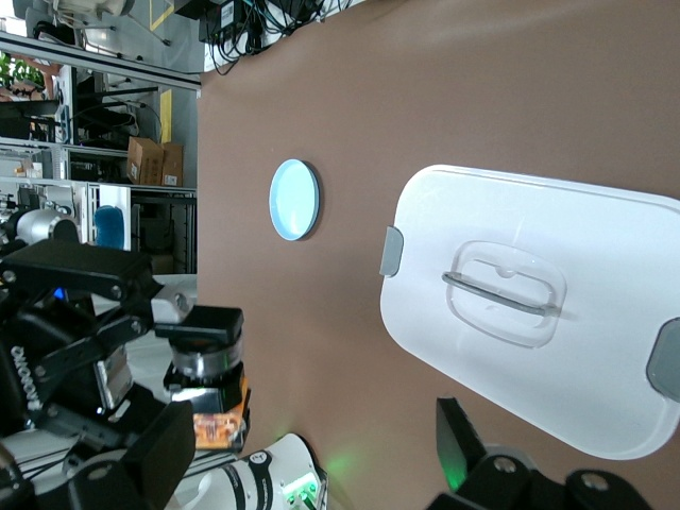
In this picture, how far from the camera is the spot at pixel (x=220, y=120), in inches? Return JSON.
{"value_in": 49.4}
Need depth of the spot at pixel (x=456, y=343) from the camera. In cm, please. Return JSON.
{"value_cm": 47.2}
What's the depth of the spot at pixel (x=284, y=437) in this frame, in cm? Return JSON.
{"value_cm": 101.3}
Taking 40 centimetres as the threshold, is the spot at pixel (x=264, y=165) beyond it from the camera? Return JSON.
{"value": true}
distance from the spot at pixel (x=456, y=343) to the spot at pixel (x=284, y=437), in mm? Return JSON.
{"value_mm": 699}
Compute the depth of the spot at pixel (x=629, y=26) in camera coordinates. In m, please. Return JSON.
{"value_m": 0.459}
